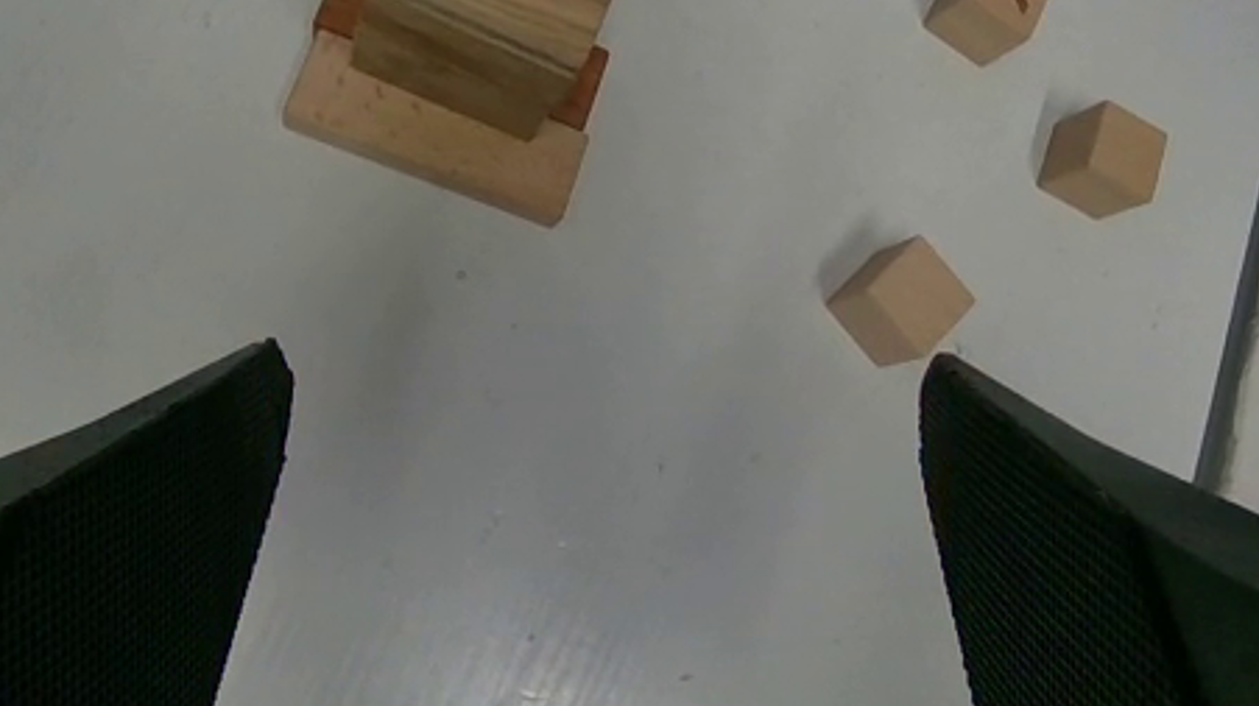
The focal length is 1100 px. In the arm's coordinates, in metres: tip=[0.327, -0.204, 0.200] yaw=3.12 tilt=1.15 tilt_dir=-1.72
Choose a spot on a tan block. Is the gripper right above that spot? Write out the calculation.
Tan block: pixel (989, 4)
Where the gripper would land: (443, 451)
Gap right in the image ≈ 0.183 m
Gap up in the image ≈ 0.163 m
Image right, in the arm's axes = (cos(yaw), sin(yaw)) = (cos(3.12), sin(3.12)) = (-1.000, 0.022)
Image up, in the arm's axes = (-sin(yaw), cos(yaw)) = (-0.022, -1.000)
Move = gap right × image right + gap up × image up = 0.183 × (-1.000, 0.022) + 0.163 × (-0.022, -1.000) = (-0.187, -0.159) m
Goal = tip + move = (0.327, -0.204) + (-0.187, -0.159) = (0.140, -0.363) m
Distance to move = √((-0.187)² + (-0.159)²) = 0.245 m
Lined up (within 0.02 m)? 0.245 ≥ 0.02, so no
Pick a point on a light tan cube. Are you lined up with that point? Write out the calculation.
Light tan cube: pixel (903, 302)
Where the gripper would land: (443, 451)
Gap right in the image ≈ 0.142 m
Gap up in the image ≈ 0.051 m
Image right, in the arm's axes = (cos(yaw), sin(yaw)) = (cos(3.12), sin(3.12)) = (-1.000, 0.022)
Image up, in the arm's axes = (-sin(yaw), cos(yaw)) = (-0.022, -1.000)
Move = gap right × image right + gap up × image up = 0.142 × (-1.000, 0.022) + 0.051 × (-0.022, -1.000) = (-0.143, -0.048) m
Goal = tip + move = (0.327, -0.204) + (-0.143, -0.048) = (0.184, -0.252) m
Distance to move = √((-0.143)² + (-0.048)²) = 0.151 m
Lined up (within 0.02 m)? 0.151 ≥ 0.02, so no
